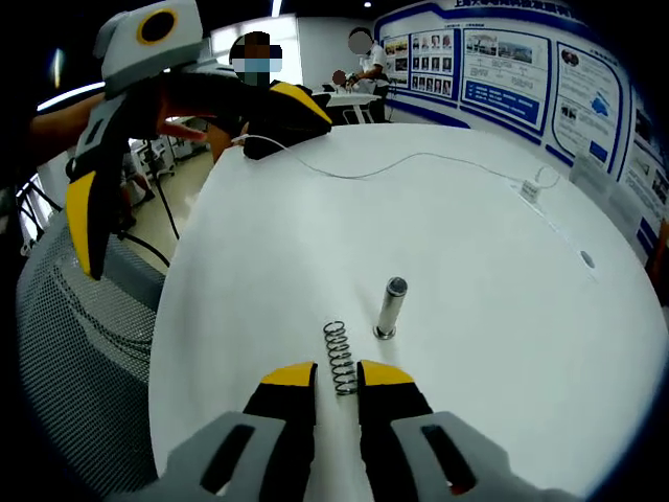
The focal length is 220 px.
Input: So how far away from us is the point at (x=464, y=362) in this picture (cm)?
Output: 13.1cm
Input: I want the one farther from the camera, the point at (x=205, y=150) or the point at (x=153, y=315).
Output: the point at (x=205, y=150)
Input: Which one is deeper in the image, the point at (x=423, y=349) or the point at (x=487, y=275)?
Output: the point at (x=487, y=275)
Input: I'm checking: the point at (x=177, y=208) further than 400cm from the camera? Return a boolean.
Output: false
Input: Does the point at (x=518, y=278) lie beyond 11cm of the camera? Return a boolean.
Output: true
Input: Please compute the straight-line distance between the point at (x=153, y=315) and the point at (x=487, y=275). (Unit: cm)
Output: 37.3cm
